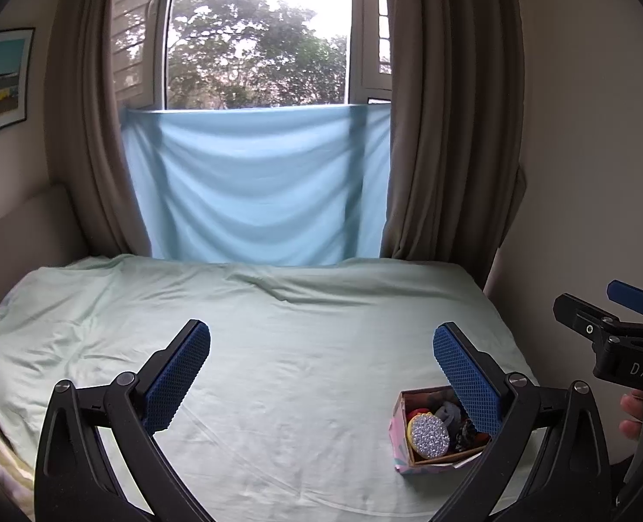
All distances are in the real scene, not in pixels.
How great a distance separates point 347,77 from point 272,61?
32.1cm

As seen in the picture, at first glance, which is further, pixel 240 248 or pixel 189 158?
pixel 240 248

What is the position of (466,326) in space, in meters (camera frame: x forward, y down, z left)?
(0.741, 0.208, -0.457)

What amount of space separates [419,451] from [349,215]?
3.173 feet

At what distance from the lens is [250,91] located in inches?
36.17

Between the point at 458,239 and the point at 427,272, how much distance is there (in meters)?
0.28

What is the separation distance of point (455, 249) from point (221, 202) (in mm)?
1054

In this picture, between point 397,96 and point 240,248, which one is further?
point 240,248

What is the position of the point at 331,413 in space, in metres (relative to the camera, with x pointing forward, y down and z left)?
(0.530, 0.343, -0.021)

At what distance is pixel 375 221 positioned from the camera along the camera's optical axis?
1.18 meters

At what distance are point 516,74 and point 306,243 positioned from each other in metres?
1.20

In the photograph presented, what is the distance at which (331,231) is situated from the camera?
1.19 metres

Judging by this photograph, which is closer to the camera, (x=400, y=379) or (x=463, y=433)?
(x=463, y=433)

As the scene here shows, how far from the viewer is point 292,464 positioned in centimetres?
42.1

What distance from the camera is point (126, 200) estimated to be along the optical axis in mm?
930

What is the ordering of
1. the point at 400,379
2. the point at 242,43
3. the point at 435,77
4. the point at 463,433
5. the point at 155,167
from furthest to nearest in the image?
the point at 155,167 > the point at 242,43 > the point at 435,77 > the point at 400,379 > the point at 463,433

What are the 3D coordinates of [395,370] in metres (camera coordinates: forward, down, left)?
(0.631, 0.282, -0.191)

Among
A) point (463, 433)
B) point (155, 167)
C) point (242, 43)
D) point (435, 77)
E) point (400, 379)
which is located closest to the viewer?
point (463, 433)

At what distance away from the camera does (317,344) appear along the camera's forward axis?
709mm

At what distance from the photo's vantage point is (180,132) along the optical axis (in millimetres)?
932

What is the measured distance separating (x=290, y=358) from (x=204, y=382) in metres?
0.23

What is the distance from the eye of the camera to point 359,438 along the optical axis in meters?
0.47

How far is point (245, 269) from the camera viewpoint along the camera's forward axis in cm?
95.1
